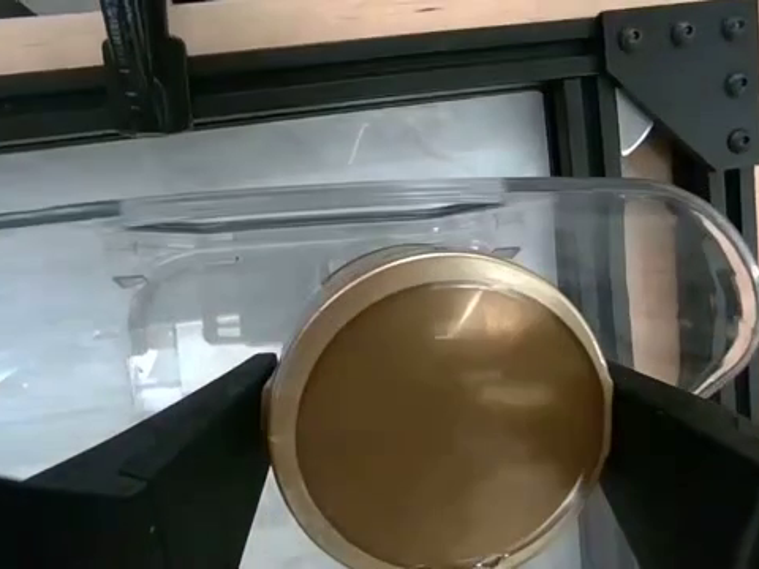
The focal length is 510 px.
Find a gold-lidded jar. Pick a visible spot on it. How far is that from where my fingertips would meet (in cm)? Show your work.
Where the fingertips would meet: pixel (425, 373), depth ≈ 10.9 cm
Gold-lidded jar: pixel (438, 425), depth ≈ 8.3 cm
Forward = object depth − fingertip depth = 8.3 − 10.9 = -2.6 cm
Right of the fingertips ≈ 0.0 cm
Down from the fingertips ≈ 0.4 cm
Straight-line distance = √(forward² + right² + down²) = √((-2.6)² + 0.0² + 0.4²) = 2.6 cm
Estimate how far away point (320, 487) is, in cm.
8.3
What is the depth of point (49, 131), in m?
0.170
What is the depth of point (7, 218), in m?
0.179
